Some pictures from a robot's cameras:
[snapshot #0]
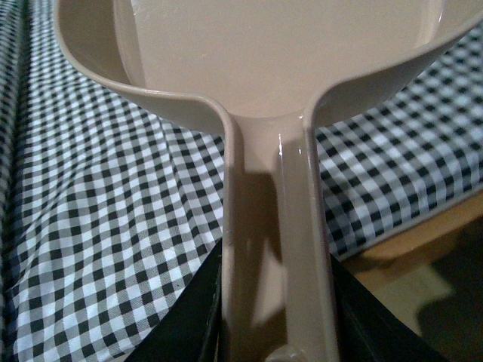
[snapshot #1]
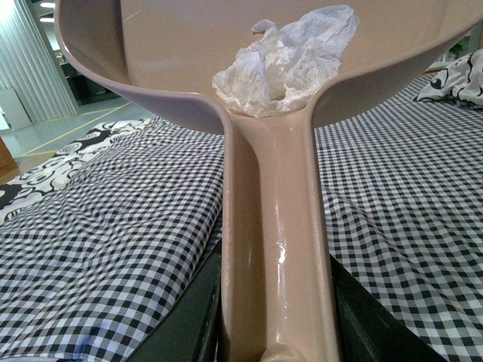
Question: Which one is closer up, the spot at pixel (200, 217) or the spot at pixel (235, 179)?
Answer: the spot at pixel (235, 179)

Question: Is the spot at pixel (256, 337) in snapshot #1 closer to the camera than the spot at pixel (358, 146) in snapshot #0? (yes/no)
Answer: yes

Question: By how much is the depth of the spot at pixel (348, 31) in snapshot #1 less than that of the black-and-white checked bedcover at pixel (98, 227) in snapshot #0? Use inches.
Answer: 6.8 inches

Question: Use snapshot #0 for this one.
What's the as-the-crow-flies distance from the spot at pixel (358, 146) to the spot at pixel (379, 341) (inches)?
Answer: 11.4 inches

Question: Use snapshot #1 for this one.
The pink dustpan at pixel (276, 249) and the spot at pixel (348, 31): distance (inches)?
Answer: 5.1 inches

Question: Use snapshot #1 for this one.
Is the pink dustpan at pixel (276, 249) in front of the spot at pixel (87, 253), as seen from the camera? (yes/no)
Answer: yes

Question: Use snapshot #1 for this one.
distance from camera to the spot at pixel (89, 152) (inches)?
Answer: 50.3 inches

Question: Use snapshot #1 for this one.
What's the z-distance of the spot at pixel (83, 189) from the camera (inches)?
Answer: 29.6 inches

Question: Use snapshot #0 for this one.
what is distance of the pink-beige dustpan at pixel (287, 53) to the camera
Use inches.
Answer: 6.9 inches

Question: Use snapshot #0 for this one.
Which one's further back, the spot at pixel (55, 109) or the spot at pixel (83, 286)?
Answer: the spot at pixel (55, 109)

